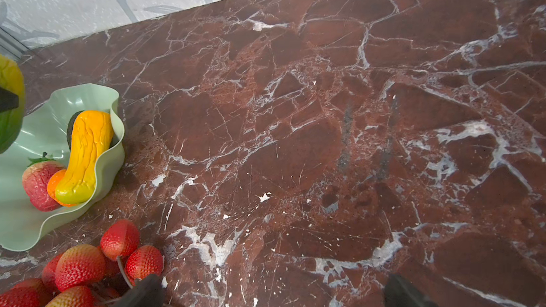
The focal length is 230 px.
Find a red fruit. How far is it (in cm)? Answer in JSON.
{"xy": [80, 268], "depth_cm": 20.9}
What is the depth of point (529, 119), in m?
0.229
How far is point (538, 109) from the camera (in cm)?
23.0
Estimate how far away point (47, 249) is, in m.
0.314
